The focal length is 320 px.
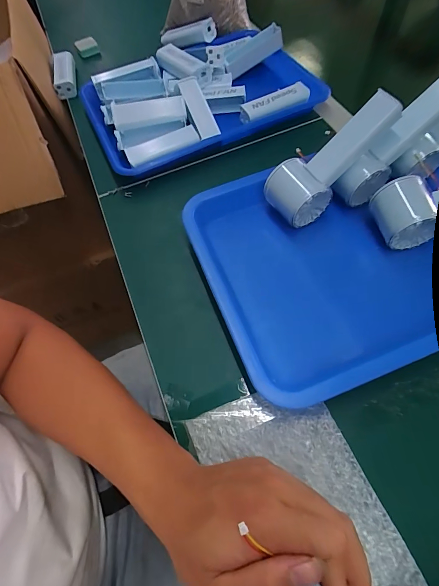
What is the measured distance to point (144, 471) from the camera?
0.785 ft

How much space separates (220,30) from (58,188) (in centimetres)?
40.2

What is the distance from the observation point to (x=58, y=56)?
1.893ft

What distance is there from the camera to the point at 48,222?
0.68 metres

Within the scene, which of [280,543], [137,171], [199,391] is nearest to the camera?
[280,543]

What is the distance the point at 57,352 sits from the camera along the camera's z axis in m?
0.30

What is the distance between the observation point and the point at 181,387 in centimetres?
30.7

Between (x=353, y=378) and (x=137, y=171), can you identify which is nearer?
(x=353, y=378)

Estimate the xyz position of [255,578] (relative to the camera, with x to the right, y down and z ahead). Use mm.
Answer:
(19, 153, 171)

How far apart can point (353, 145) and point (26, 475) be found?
16.94 inches

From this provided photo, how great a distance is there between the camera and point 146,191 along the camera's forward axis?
0.43m

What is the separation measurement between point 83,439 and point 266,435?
6.12 inches

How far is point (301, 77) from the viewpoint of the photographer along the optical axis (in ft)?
1.63

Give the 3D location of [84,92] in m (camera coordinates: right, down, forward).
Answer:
(-0.217, -0.322, 0.513)

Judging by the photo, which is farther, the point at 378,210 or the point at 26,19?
the point at 26,19

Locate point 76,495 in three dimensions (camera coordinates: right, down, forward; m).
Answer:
(-0.139, 0.196, 0.308)

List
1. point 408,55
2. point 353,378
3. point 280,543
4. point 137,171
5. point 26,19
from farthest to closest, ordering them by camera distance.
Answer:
point 408,55 > point 26,19 > point 137,171 > point 353,378 > point 280,543

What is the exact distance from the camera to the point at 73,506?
0.30 metres

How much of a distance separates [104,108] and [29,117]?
10.2 cm

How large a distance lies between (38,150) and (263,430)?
0.47m

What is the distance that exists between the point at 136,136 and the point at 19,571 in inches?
18.48

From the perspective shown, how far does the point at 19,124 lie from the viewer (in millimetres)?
429
